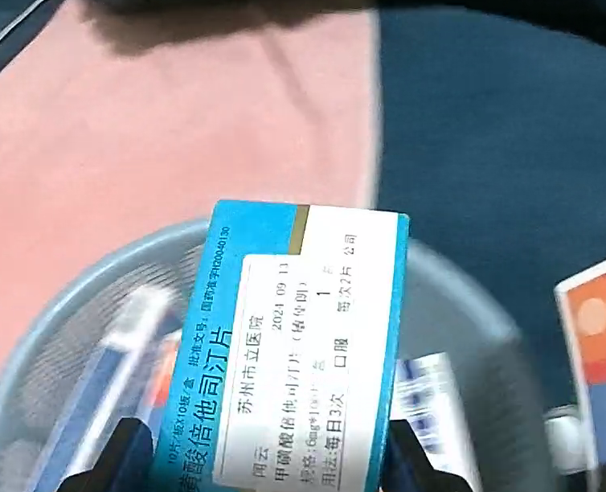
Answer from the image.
Camera-to-pixel <276, 361> range? No need to be exact. 11cm
i need the depth for pixel <440, 288>
No need to be exact. 22cm
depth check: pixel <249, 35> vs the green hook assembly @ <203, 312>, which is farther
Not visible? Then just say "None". None
need distance the teal medicine box @ <272, 428> to pixel <457, 191>
No need to be exact. Not visible? Then just say "None". 30cm
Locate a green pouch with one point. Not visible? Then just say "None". None
